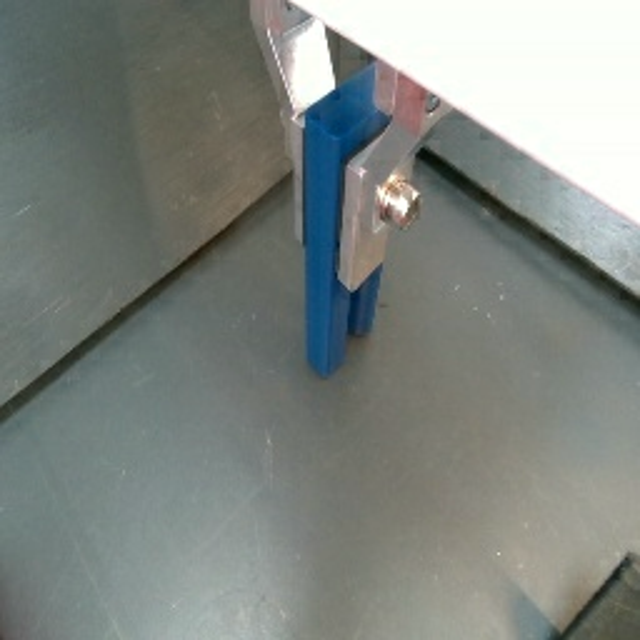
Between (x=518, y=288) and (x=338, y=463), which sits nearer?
(x=338, y=463)

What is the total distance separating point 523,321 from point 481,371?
3.7 cm

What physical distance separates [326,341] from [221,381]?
55 millimetres

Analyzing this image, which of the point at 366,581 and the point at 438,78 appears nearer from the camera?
the point at 438,78

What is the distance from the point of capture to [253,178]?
23.2 cm

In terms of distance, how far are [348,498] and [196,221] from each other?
13.5 centimetres

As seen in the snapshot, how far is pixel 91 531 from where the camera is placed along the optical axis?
157 millimetres

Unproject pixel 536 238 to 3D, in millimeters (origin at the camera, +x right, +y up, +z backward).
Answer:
(134, 38, -233)

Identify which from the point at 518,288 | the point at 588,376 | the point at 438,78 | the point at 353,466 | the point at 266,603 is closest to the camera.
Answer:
the point at 438,78

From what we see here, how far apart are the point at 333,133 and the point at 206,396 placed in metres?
0.113

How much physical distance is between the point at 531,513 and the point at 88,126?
0.238 m

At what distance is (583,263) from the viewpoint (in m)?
0.218

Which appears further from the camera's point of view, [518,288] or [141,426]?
[518,288]

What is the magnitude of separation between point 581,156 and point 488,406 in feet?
0.448

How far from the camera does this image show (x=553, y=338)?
0.202 metres

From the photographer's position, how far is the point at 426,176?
259 mm

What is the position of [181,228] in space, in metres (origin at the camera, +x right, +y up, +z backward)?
(-0.070, 0.038, -0.210)

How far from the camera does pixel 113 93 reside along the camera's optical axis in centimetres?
18.9

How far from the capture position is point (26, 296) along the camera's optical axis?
17.4 cm

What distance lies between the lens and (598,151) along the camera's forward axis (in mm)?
62

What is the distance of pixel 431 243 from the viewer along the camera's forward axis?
0.759ft

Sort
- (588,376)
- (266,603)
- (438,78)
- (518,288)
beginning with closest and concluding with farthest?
(438,78), (266,603), (588,376), (518,288)

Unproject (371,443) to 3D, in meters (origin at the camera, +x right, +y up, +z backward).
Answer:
(0.026, -0.041, -0.176)
